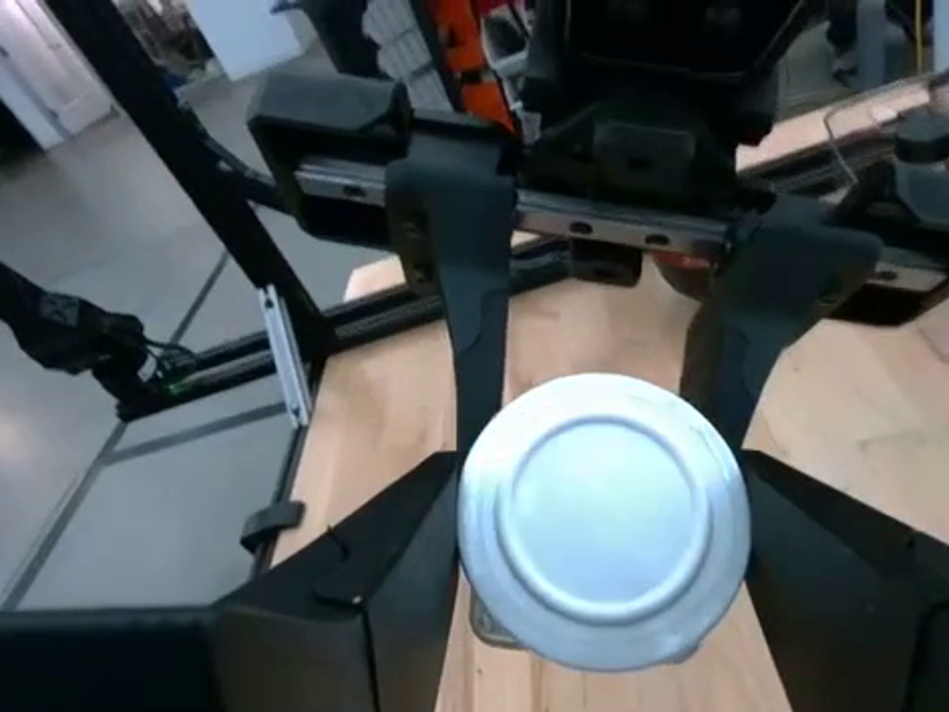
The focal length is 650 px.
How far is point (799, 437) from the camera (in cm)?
46.7
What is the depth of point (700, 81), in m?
0.151
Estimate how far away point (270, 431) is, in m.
2.258
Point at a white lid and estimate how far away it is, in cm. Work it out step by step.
Location: (604, 515)
Edge pixels: (604, 375), (604, 670)
Size in the image = 670 − 375 = 295 px
Actual size ≈ 4.5 cm
Depth = focal length × actual size ÷ size in the image = 650 × 4.5 ÷ 295 = 9.9 cm
